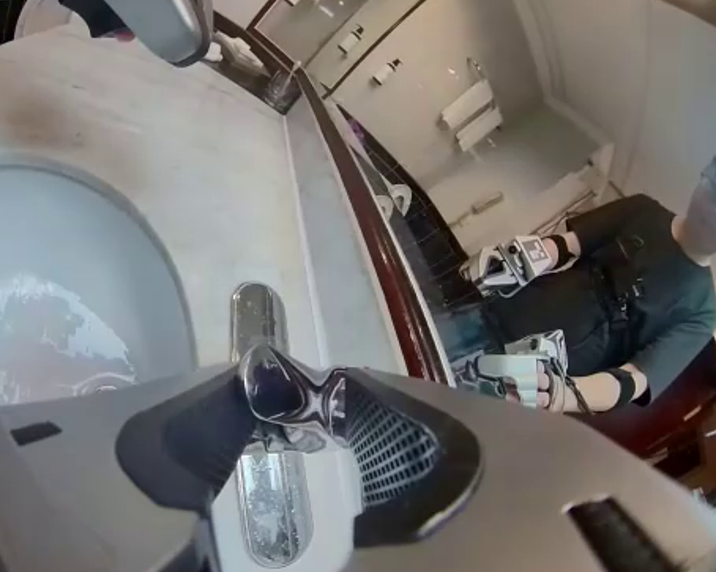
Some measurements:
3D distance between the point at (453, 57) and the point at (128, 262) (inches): 65.3
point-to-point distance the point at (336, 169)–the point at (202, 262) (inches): 10.3
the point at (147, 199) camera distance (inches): 7.1
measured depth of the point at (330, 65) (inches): 35.3
